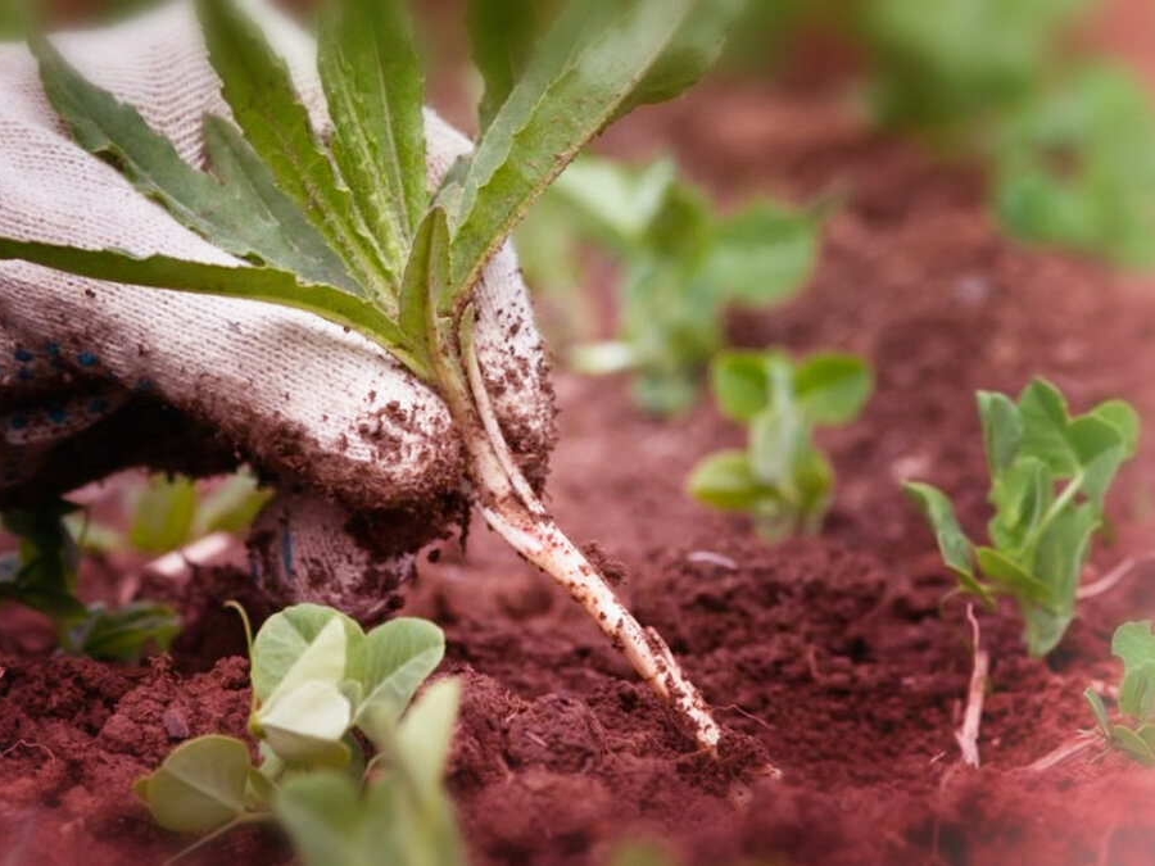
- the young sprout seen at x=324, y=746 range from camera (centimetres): 36
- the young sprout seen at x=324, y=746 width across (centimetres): 5
